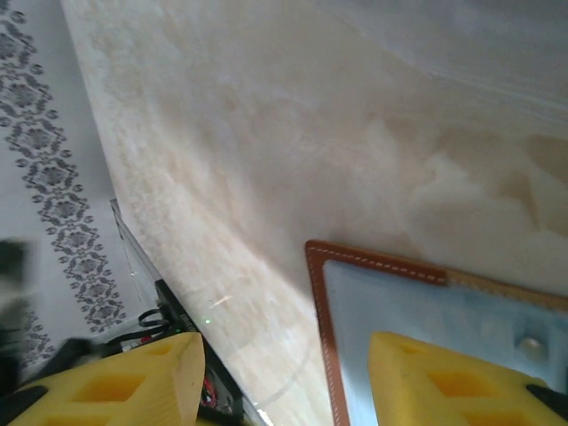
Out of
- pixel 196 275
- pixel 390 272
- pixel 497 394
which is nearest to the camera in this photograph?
pixel 497 394

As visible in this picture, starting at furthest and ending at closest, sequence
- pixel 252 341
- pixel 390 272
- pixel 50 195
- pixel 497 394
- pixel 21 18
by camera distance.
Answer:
pixel 50 195, pixel 21 18, pixel 252 341, pixel 390 272, pixel 497 394

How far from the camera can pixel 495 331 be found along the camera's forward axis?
94 millimetres

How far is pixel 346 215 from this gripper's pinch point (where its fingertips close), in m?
0.054

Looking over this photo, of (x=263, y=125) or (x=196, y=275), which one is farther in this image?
(x=196, y=275)

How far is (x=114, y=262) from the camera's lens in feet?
2.093

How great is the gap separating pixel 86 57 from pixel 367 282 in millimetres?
411

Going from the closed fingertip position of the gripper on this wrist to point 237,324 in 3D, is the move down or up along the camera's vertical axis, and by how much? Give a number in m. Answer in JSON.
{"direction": "down", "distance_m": 0.047}

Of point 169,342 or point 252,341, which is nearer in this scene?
point 169,342

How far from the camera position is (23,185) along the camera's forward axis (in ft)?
1.618

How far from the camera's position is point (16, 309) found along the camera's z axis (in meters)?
0.075

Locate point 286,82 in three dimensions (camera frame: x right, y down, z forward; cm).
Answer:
(0.1, -5.0, 12.9)

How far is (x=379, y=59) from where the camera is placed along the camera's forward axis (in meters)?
0.095

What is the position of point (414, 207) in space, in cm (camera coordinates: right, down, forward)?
(3.8, -0.3, 10.2)

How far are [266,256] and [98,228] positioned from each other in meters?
0.505

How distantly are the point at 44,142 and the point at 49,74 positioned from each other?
0.301 feet

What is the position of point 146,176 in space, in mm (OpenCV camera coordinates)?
(-134, -40, 340)

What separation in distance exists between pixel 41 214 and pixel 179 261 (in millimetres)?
322

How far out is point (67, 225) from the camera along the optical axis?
1.824ft

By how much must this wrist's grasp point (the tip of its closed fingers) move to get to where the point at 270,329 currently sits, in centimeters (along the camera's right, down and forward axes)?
(-0.9, 3.6, 12.6)

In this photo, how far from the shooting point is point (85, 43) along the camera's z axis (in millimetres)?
362

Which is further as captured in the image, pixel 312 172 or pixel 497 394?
pixel 312 172

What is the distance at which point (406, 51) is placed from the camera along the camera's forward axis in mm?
88

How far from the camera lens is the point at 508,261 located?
8.5 centimetres

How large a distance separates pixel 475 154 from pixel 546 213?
0.020 meters

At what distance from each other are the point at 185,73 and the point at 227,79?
4.7 cm

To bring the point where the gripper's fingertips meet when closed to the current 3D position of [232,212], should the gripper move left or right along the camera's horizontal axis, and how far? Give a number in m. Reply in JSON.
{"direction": "left", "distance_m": 0.031}
